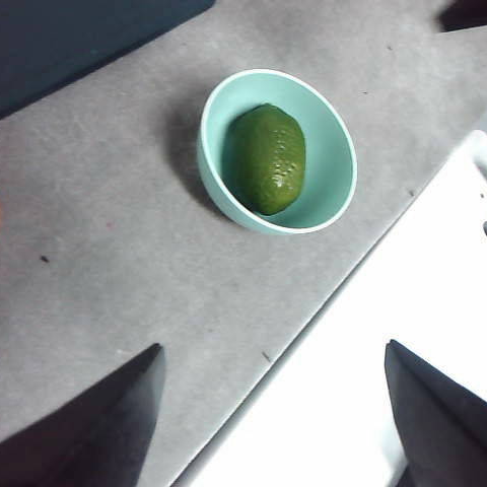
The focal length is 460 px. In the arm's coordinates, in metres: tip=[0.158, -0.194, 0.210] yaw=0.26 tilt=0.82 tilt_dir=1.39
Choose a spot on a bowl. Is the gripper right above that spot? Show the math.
Bowl: at (331, 159)
Spot straight below the gripper: (148, 393)
Gap right in the picture ≈ 0.115 m
Gap up in the picture ≈ 0.172 m
Picture right, in the arm's axes = (cos(yaw), sin(yaw)) = (cos(0.26), sin(0.26)) = (0.966, 0.257)
Picture up, in the arm's axes = (-sin(yaw), cos(yaw)) = (-0.257, 0.966)
Move = gap right * picture right + gap up * picture up = 0.115 * (0.966, 0.257) + 0.172 * (-0.257, 0.966) = (0.067, 0.196) m
New position = tip + move = (0.158, -0.194) + (0.067, 0.196) = (0.225, 0.002) m
Length of the move = sqrt(0.067^2 + 0.196^2) = 0.207 m
Lined up (within 0.02 m)? 0.207 >= 0.02, so no
